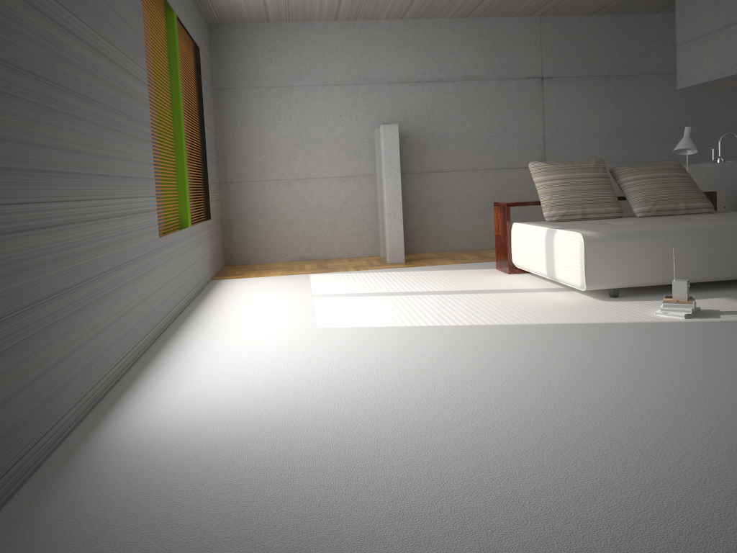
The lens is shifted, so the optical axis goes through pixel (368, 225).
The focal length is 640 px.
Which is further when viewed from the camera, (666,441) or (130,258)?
(130,258)

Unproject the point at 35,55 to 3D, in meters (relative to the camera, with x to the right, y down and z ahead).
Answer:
(-1.31, -0.67, 2.50)

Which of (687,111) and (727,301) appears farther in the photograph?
(687,111)

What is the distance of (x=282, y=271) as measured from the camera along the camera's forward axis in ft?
24.5

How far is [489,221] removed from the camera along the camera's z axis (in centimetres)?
879

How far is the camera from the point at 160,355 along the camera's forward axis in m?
3.86

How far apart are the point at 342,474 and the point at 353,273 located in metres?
4.91

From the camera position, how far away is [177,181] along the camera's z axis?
18.9 feet

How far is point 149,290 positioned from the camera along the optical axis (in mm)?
4147

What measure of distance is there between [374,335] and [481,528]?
2.35 meters

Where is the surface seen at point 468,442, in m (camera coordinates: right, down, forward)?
(0.37, 0.80, 2.35)

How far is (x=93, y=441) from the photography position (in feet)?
8.34

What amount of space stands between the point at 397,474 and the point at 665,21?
28.7ft

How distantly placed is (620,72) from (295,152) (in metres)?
4.65

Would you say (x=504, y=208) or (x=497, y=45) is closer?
(x=504, y=208)

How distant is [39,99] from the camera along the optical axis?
2513mm

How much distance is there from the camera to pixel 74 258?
2.80 metres

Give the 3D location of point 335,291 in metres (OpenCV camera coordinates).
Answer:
(-0.31, 0.61, 5.85)

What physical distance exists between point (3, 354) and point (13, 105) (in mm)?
876

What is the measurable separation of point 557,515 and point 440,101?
23.8 ft

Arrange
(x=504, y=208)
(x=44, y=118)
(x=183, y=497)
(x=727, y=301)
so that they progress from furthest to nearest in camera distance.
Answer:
(x=504, y=208) > (x=727, y=301) > (x=44, y=118) > (x=183, y=497)

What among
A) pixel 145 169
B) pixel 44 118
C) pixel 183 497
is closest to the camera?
pixel 183 497

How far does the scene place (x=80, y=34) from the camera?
307 cm
